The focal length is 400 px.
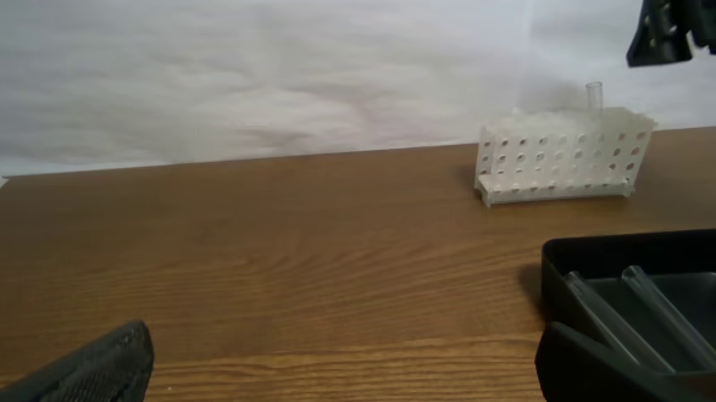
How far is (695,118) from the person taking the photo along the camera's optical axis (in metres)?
0.664

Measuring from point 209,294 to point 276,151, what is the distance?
31.5cm

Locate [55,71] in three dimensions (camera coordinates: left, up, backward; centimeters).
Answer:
(43.6, 18.7, -54.5)

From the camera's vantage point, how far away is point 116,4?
20.06 inches

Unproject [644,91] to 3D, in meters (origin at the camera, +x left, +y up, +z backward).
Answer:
(-0.449, 0.171, -0.634)

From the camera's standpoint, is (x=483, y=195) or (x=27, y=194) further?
(x=27, y=194)

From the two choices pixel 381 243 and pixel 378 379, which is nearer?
pixel 378 379

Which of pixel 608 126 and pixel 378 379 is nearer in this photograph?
pixel 378 379

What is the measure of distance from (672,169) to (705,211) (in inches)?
4.24

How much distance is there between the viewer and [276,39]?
0.547m

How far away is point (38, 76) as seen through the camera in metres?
0.546

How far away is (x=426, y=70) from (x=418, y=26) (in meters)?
0.062

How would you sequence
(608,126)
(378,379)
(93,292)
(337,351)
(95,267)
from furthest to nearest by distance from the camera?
(608,126), (95,267), (93,292), (337,351), (378,379)

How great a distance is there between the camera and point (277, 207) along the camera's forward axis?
1.639ft

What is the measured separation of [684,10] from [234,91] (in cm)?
51.2

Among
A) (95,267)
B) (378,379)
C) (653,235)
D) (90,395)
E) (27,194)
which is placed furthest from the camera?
(27,194)

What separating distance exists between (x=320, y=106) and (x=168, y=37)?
231mm

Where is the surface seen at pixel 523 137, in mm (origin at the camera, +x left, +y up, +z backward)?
(-183, 71, -444)

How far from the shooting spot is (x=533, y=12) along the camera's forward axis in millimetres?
560

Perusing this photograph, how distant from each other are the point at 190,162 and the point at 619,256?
58.3cm

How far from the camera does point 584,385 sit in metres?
0.077

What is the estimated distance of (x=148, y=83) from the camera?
56.3cm

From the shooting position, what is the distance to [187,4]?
1.692 feet
